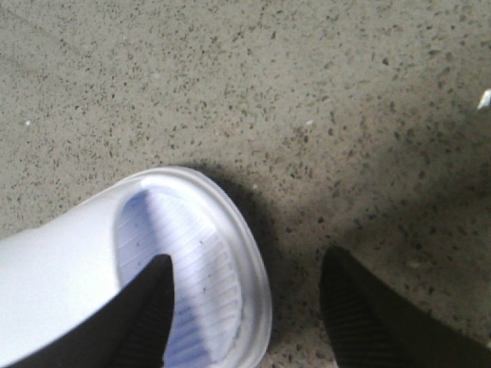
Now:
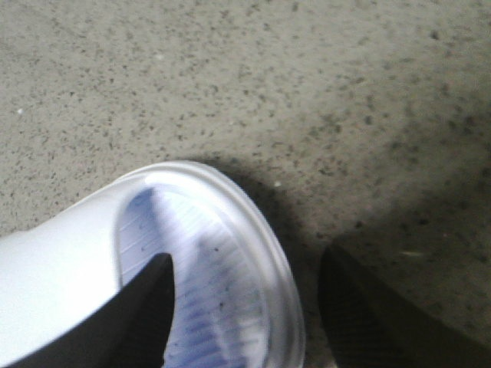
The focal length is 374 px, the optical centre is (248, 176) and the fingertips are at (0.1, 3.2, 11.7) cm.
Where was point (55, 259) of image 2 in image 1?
[59, 255]
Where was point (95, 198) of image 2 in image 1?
[96, 200]
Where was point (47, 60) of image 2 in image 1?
[55, 77]
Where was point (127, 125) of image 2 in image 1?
[126, 135]
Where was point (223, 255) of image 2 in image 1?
[206, 246]
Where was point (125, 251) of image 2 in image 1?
[122, 246]
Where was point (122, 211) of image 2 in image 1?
[120, 210]
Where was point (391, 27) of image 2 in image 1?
[351, 54]
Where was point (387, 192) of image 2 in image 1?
[344, 192]
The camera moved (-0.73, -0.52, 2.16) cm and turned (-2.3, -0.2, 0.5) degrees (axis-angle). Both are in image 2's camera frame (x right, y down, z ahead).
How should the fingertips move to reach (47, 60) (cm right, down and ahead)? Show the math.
Match in image 1: (55, 77)
Lens distortion: small
With the camera's turn undone = (55, 77) rotated by (2.3, 0.2, -0.5) degrees = (54, 63)
Shift in x = 54 - 47 = 7 px, too small to triangulate
Estimated depth: about 22.8 cm
Right of the camera: about -12.1 cm
Down from the camera: about -6.9 cm
Offset = (right, down, depth) - fingertips = (-12.1, -6.9, 22.8) - (0.1, 3.2, 11.7) = (-12.2, -10.1, 11.1) cm
Is that point where the fingertips would close? no
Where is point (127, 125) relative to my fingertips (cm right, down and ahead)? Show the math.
Match in image 1: (126, 135)
Lens distortion: small
With the camera's turn undone = (126, 135) rotated by (2.3, 0.2, -0.5) degrees = (126, 121)
Shift in y = 121 - 125 = -4 px, too small to triangulate
Estimated depth: about 18.6 cm
Right of the camera = (x - centre x) * depth / focal length = (127 - 248) * 18.6 / 374 = -6.0 cm
Down from the camera = (y - centre y) * depth / focal length = (125 - 176) * 18.6 / 374 = -2.5 cm
Offset = (right, down, depth) - fingertips = (-6.0, -2.5, 18.6) - (0.1, 3.2, 11.7) = (-6.1, -5.7, 6.9) cm
Is that point where the fingertips would close? no
